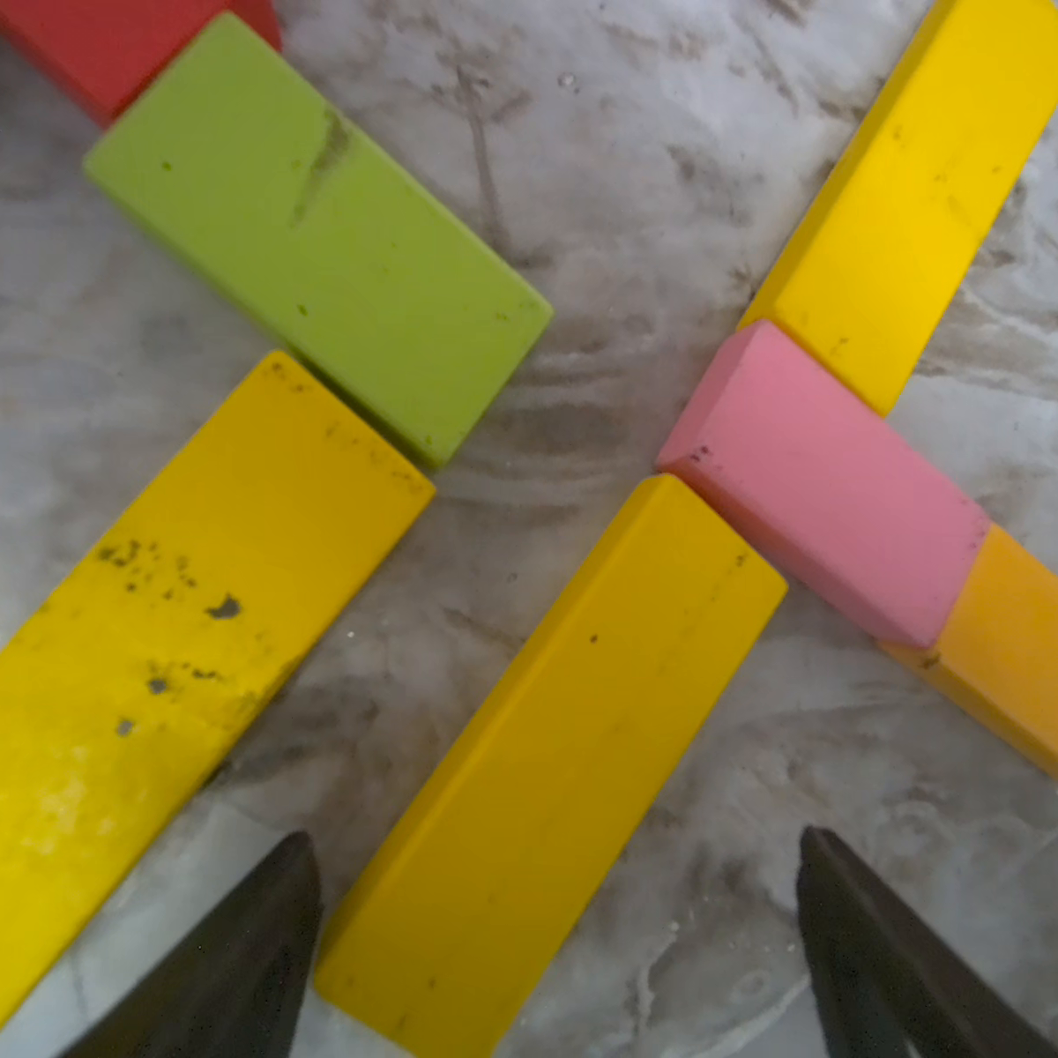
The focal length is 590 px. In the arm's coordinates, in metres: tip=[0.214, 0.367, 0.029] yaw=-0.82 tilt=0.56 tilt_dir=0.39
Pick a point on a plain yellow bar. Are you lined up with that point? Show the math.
Plain yellow bar: at (551, 763)
Spot straight below the gripper: (566, 864)
Gap right in the image ≈ -0.003 m
Gap up in the image ≈ 0.016 m
Image right, in the arm's axes = (cos(yaw), sin(yaw)) = (cos(-0.82), sin(-0.82)) = (0.682, -0.731)
Image up, in the arm's axes = (-sin(yaw), cos(yaw)) = (0.731, 0.682)
Move = gap right × image right + gap up × image up = -0.003 × (0.682, -0.731) + 0.016 × (0.731, 0.682) = (0.010, 0.013) m
New position = tip + move = (0.214, 0.367) + (0.010, 0.013) = (0.224, 0.380) m
Length of the move = √(0.010² + 0.013²) = 0.016 m
Lined up (within 0.02 m)? 0.016 < 0.02, so yes
